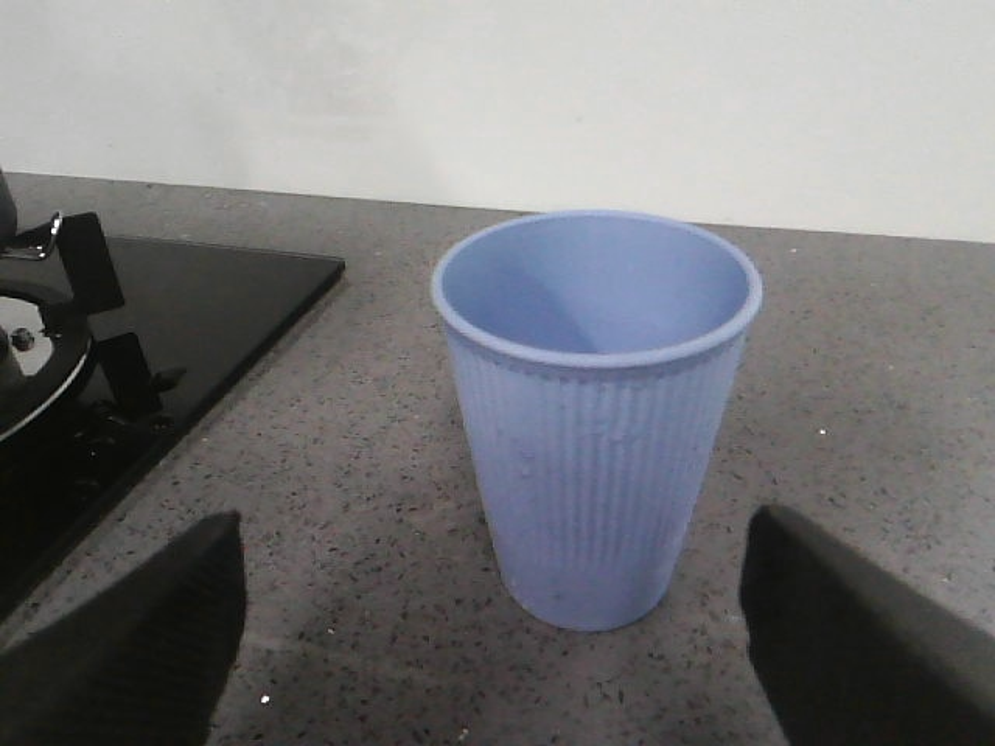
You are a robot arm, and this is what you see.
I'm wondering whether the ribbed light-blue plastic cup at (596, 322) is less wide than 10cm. yep
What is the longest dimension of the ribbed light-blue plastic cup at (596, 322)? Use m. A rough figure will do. Roughly 0.12m at its longest.
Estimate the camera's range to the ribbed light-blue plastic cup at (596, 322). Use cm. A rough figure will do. 24cm from the camera.
